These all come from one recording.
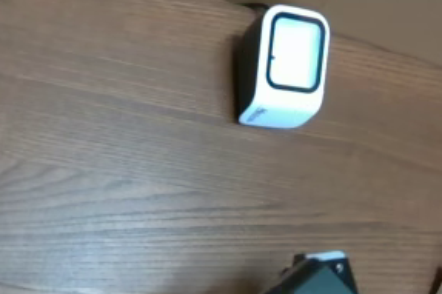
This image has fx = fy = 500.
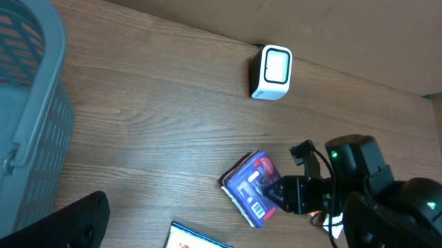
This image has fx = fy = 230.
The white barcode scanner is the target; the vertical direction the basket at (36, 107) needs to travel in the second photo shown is up.
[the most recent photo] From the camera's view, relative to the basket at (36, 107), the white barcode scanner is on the right.
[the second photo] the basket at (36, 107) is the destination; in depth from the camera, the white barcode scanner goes closer
